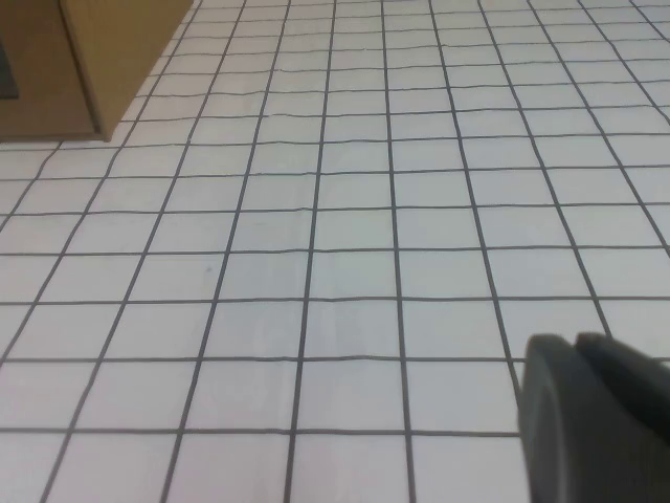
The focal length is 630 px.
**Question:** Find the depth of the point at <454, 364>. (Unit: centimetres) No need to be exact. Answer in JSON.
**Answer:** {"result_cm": 28}

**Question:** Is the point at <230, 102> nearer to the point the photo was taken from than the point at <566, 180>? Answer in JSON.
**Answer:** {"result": false}

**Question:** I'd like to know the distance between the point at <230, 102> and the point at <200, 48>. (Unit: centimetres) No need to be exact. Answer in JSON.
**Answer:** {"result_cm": 12}

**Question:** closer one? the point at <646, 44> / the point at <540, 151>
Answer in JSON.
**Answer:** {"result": "point at <540, 151>"}

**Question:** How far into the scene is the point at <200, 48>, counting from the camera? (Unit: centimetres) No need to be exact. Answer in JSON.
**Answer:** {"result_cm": 58}

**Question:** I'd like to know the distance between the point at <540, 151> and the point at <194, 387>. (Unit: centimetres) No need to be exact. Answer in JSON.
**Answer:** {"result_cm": 27}

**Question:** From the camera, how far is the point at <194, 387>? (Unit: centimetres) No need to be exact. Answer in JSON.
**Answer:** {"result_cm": 28}

